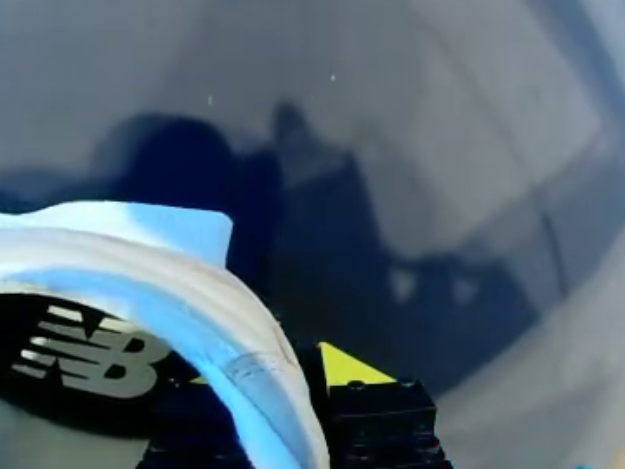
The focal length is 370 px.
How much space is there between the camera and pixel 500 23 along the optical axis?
0.208 metres

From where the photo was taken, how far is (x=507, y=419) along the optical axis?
9.57 inches

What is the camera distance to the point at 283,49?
17.0cm

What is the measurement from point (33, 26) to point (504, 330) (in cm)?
34.8

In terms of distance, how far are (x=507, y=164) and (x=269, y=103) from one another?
0.158 meters

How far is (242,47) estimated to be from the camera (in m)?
0.164

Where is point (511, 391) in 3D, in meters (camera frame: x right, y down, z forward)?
(0.156, 0.126, 0.239)

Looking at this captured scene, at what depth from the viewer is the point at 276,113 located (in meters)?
0.172

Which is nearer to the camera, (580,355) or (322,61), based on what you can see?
(322,61)

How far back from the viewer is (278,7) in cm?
16.7

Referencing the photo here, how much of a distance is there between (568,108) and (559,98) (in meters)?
0.014

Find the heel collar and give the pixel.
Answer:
(266, 388)

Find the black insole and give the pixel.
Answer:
[82,362]

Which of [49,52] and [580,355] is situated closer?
[49,52]

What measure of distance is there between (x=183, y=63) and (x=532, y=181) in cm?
23.3

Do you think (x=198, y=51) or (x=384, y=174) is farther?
(x=384, y=174)

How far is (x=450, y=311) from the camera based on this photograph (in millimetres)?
211

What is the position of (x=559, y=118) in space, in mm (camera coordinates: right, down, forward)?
(196, -86, 231)

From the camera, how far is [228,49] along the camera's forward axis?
16.2 cm
